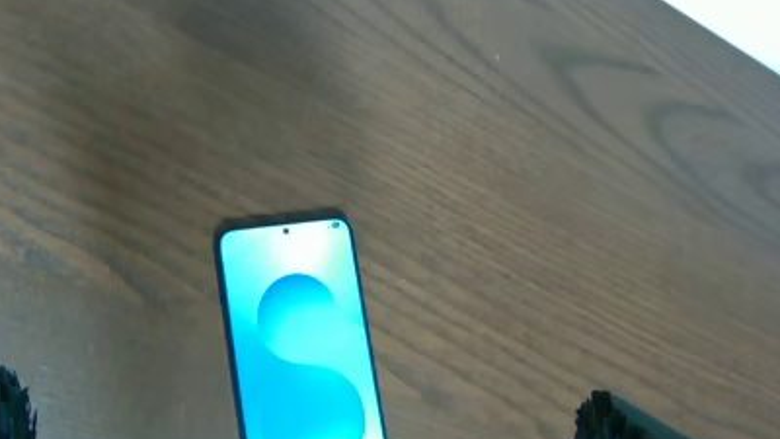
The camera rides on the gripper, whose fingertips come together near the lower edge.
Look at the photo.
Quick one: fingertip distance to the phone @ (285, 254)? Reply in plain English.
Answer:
The straight-line distance between the gripper tips and the phone is 23.3 centimeters.
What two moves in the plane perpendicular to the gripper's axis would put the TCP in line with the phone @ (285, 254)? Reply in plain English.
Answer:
To line the gripper up with the phone @ (285, 254) in its own frame, it should move 0.8 centimeters left and 9.4 centimeters down.
